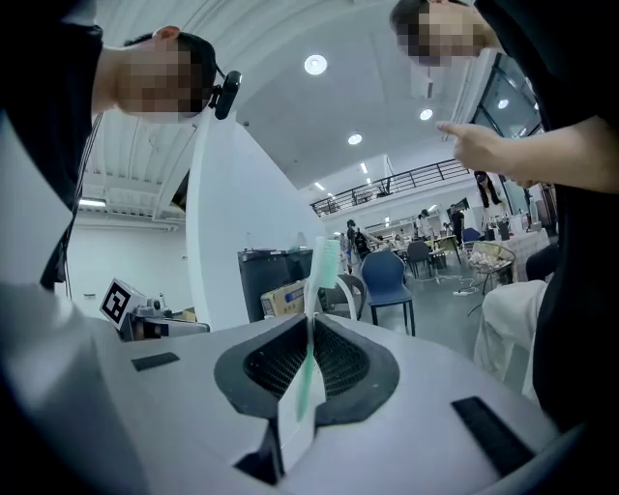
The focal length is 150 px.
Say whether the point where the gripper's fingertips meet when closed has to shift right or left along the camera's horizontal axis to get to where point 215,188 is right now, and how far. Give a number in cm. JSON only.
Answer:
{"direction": "left", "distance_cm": 59.4}

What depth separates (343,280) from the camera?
1.305 meters

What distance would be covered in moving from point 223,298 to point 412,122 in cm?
697.9

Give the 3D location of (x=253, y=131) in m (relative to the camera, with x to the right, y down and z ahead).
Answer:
(-2.121, -4.156, 4.409)

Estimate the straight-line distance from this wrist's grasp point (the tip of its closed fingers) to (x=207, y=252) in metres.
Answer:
0.796

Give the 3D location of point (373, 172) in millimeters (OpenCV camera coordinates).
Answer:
(2983, -3409, 6309)

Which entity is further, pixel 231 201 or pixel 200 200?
pixel 231 201

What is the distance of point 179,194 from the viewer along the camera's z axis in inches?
82.78

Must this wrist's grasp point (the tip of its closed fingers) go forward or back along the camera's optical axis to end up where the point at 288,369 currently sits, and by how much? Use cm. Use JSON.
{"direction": "back", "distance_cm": 3.2}

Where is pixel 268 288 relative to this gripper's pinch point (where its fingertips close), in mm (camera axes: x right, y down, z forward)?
(-372, 343, 1123)

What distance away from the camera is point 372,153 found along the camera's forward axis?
220.55 inches

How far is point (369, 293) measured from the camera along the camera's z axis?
136.1cm

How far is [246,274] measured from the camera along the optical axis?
1140 mm

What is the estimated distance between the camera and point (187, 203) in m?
0.786

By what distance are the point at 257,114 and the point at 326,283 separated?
238.17 inches

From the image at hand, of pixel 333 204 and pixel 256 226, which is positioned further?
pixel 333 204

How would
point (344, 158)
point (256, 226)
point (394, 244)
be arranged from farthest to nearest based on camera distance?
point (344, 158)
point (394, 244)
point (256, 226)

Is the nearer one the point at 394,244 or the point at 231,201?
the point at 231,201

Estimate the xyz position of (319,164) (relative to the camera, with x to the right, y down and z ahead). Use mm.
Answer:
(385, -3728, 6424)

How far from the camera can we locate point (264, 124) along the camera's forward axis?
13.916 ft

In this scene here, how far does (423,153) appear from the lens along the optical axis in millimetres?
4459

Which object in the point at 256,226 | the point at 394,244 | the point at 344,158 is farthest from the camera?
the point at 344,158

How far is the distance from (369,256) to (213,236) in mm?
1429

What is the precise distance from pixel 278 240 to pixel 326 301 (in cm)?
131.3

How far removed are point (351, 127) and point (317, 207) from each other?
3.901 metres

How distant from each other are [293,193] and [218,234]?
3.020 m

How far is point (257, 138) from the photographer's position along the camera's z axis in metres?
4.758
